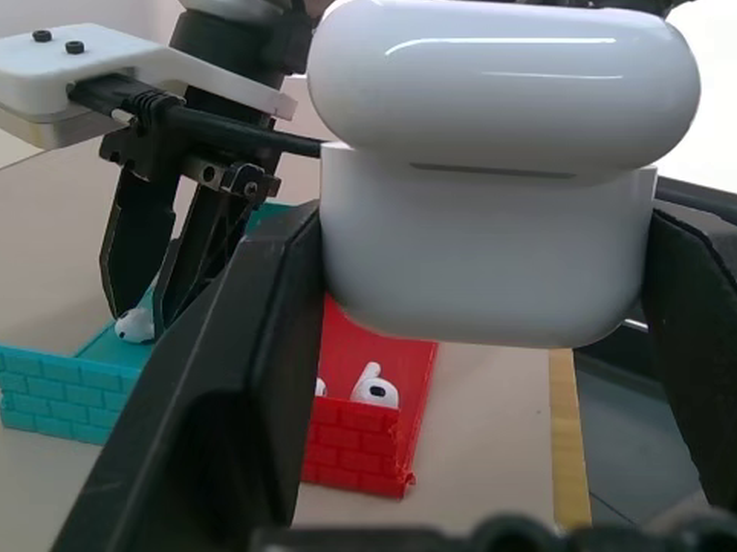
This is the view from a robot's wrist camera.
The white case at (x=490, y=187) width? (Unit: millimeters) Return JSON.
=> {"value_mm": 48}
